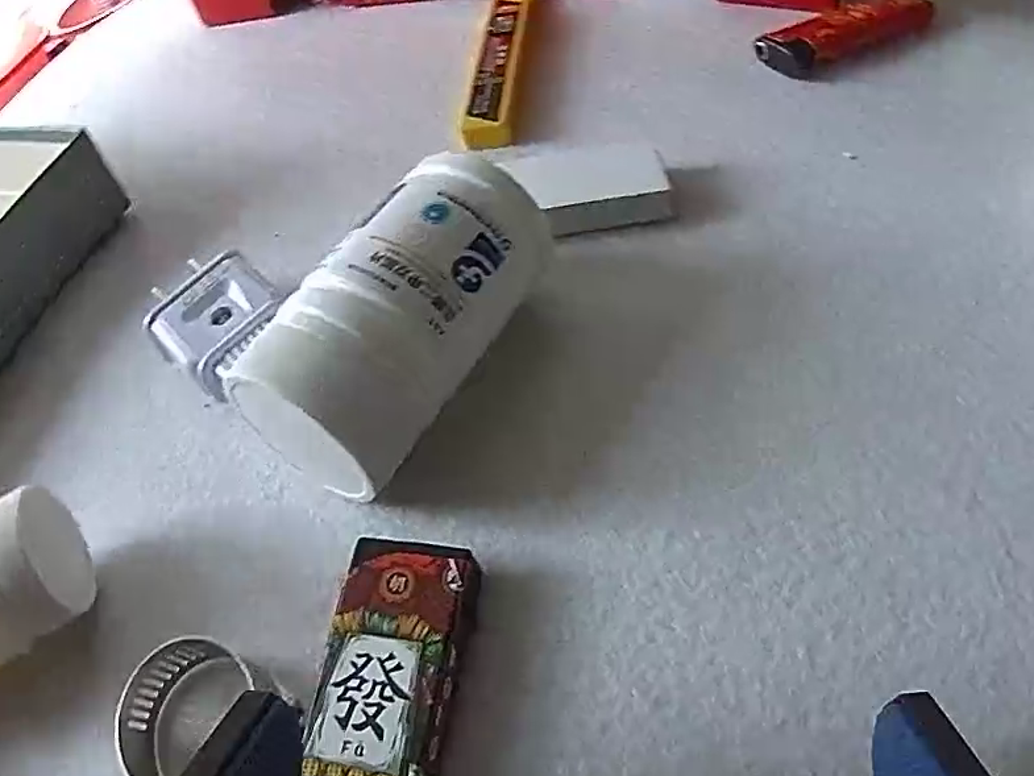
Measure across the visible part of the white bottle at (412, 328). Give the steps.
Real size ≈ 3.7 cm
Endpoints: (323, 261), (468, 371)
Apparent size = √((468 − 323)² + (371 − 261)²) = 182 px
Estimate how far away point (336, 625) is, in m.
0.143
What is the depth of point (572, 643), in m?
0.147
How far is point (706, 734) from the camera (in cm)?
13.6
